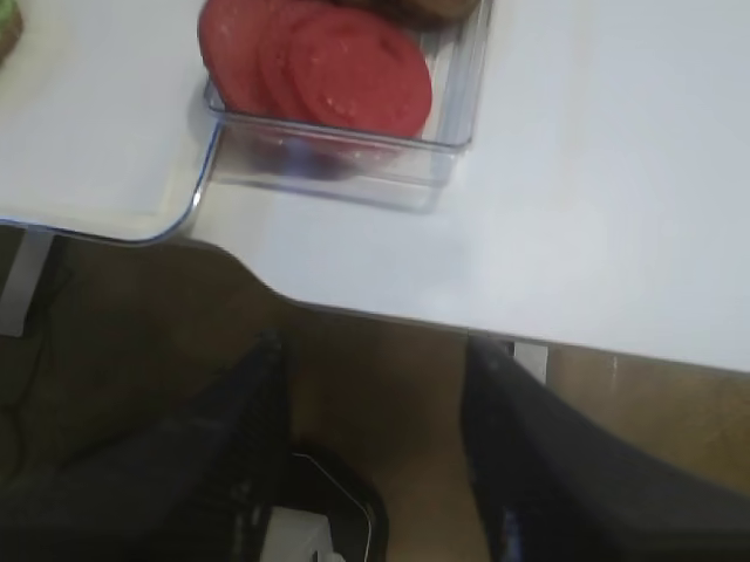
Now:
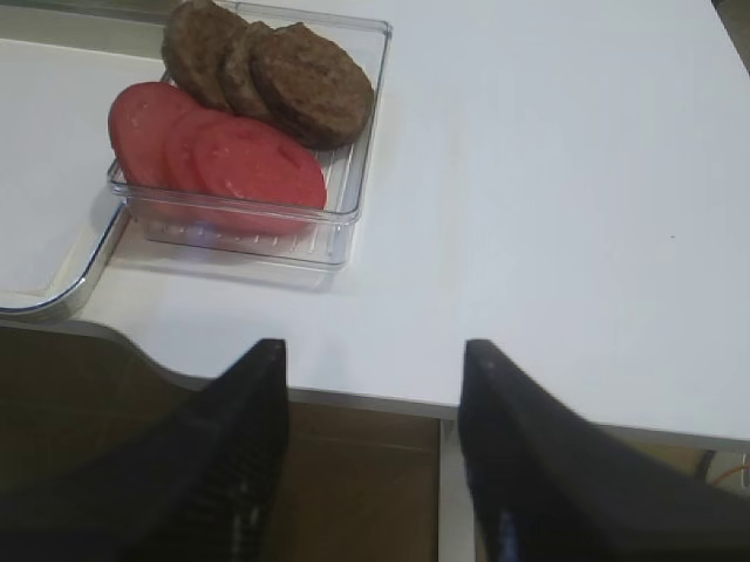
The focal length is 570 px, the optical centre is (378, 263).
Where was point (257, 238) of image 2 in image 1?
[358, 153]
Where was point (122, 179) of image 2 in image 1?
[218, 103]
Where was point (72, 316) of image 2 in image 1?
[183, 236]
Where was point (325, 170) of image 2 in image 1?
[431, 60]
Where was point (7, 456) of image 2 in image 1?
[131, 269]
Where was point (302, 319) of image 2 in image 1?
[406, 244]
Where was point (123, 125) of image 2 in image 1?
[213, 37]
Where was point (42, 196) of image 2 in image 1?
[139, 98]
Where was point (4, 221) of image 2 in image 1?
[106, 129]
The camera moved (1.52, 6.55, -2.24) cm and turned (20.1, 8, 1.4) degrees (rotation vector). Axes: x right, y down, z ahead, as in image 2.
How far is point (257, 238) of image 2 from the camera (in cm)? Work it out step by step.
Match in image 1: (358, 153)
Lens distortion: small
Corrected for the turn = (358, 153) rotated by (-20.1, -8, -1.4) degrees = (277, 357)
Disparity in y = 357 - 238 = 119 px
Pixels from centre = 357 - 263 = 94 px
Depth = (focal length × move down - pixels from centre × move ahead) / disparity = (570 × 6.55 - 94 × (-2.24)) / 119 = (3733.5 - (-210.56)) / 119 = 3944.06 / 119 = 33.1 cm
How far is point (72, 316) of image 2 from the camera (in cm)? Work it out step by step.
Match in image 1: (183, 236)
Lens distortion: small
Corrected for the turn = (183, 236) rotated by (-20.1, -8, -1.4) degrees = (78, 453)
Disparity in y = 453 - 316 = 137 px
Pixels from centre = 453 - 263 = 190 px
Depth = (focal length × move down - pixels from centre × move ahead) / disparity = (570 × 6.55 - 190 × (-2.24)) / 137 = (3733.5 - (-425.6)) / 137 = 4159.1 / 137 = 30.4 cm
